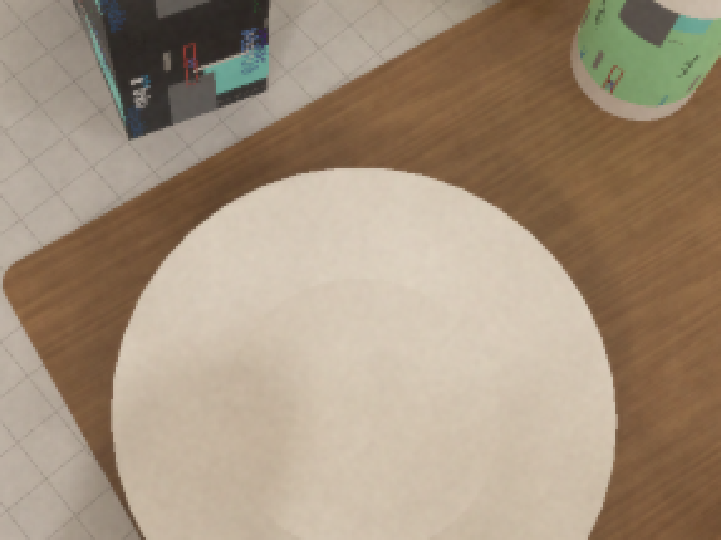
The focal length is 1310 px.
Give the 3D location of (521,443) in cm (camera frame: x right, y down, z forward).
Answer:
(6.5, 7.0, 53.8)

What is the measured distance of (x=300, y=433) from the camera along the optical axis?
21.09 inches

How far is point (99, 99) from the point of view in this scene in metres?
0.582

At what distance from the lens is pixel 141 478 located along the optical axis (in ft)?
1.669

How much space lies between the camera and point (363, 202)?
21.84 inches

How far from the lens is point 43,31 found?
591 millimetres

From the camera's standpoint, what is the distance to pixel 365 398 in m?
0.542

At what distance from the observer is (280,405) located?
21.21 inches

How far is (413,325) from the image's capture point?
554 mm
